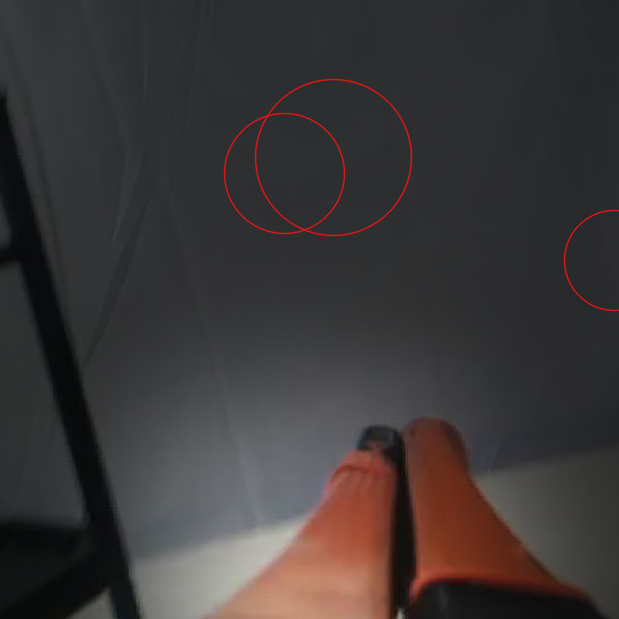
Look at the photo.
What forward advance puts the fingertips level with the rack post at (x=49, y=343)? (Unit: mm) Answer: 197 millimeters more.
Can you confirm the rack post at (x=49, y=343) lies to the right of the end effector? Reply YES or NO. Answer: NO
